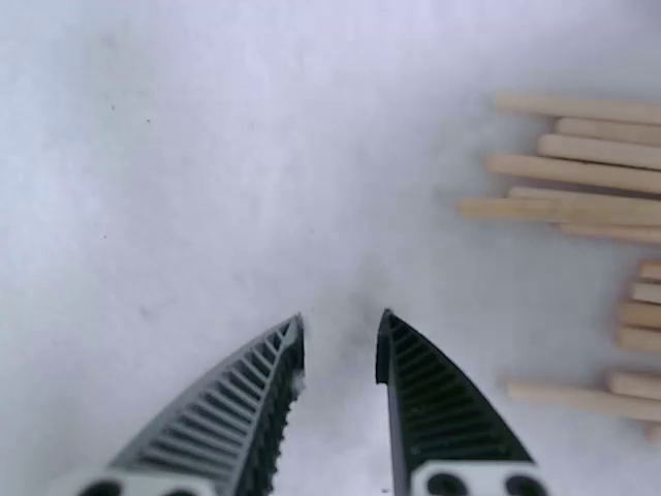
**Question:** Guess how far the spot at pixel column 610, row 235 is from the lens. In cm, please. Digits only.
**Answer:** 13.1

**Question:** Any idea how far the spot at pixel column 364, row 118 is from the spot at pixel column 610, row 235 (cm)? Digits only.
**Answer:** 8.1

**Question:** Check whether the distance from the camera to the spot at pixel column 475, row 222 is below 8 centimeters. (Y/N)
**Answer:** N.

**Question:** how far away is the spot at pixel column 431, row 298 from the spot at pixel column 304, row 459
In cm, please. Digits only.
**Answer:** 6.9

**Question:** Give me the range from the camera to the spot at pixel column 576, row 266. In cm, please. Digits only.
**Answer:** 13.8

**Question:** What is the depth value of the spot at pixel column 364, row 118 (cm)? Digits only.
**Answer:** 15.3

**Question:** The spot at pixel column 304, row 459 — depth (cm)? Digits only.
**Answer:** 15.8

